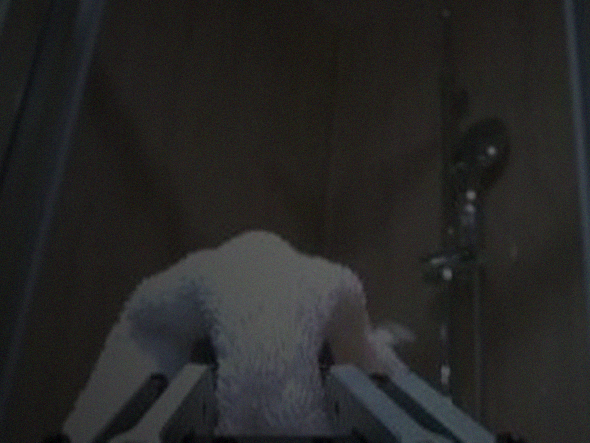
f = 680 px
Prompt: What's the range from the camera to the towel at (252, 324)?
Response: 0.20 m

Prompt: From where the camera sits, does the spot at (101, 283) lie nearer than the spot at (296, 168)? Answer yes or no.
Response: yes

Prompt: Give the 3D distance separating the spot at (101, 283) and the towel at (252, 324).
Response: 1.06 m

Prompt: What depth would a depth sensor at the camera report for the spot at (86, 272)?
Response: 1.19 m

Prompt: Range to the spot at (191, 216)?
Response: 1.39 m

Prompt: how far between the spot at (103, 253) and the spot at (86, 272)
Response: 0.05 m

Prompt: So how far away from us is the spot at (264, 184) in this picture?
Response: 1.56 m

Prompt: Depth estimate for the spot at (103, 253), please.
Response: 1.22 m

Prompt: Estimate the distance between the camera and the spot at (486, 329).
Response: 1.27 m

